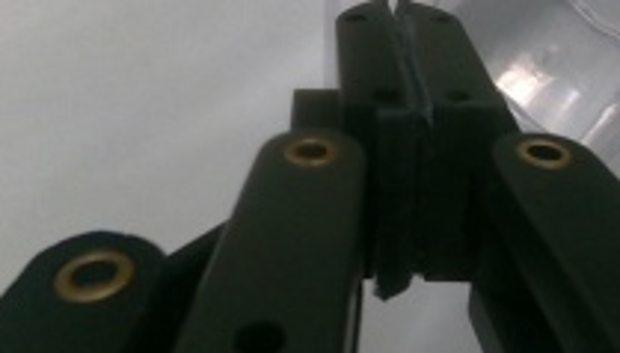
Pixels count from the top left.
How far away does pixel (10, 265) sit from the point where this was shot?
0.155 metres or so.

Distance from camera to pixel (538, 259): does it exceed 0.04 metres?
yes

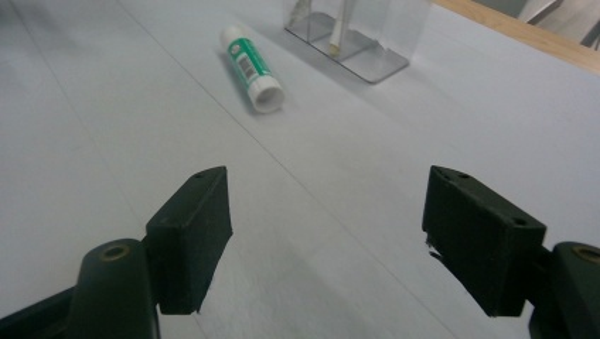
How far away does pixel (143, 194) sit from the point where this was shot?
0.193 metres or so.

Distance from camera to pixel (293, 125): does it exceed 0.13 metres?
yes

